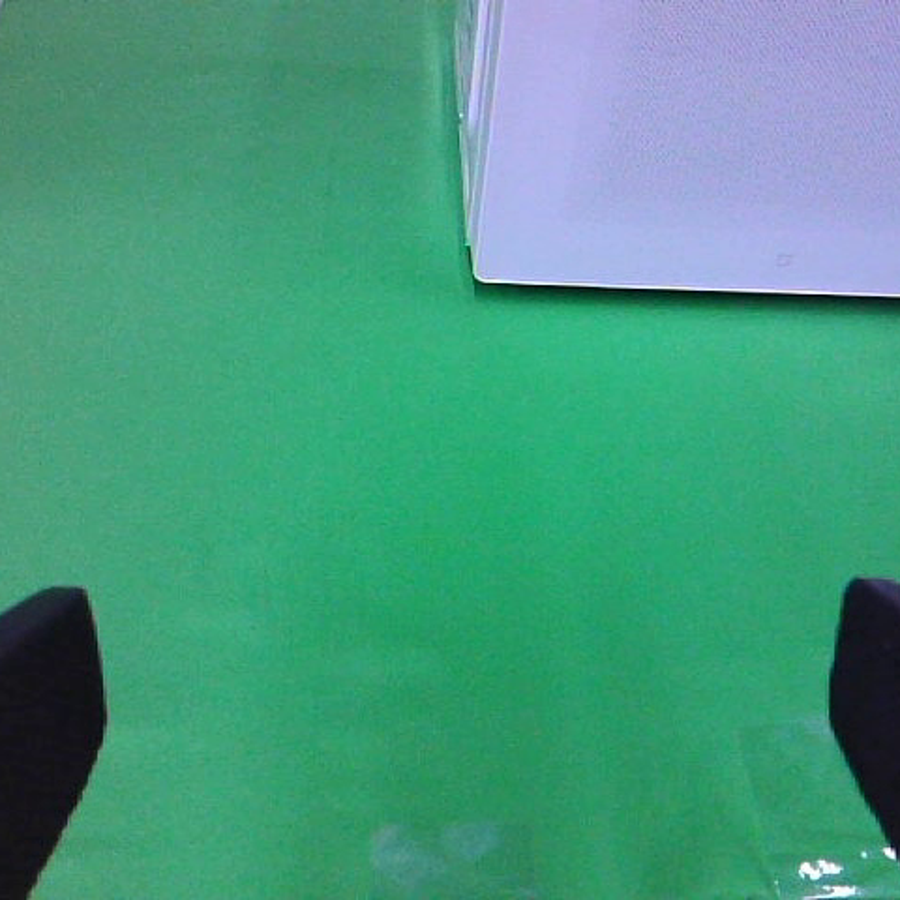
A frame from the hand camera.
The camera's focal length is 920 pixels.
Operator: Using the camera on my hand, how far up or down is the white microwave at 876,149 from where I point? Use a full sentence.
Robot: From the hand camera's perspective, the white microwave at 876,149 is offset from the gripper centerline by 2.9 centimetres up.
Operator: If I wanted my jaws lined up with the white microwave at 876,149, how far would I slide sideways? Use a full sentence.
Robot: With respect to the gripper tips, the lateral displacement of the white microwave at 876,149 is 20.5 centimetres right.
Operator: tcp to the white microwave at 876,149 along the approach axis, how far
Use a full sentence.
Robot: The gripper's remaining advance to be level with the white microwave at 876,149 is 37.1 centimetres.
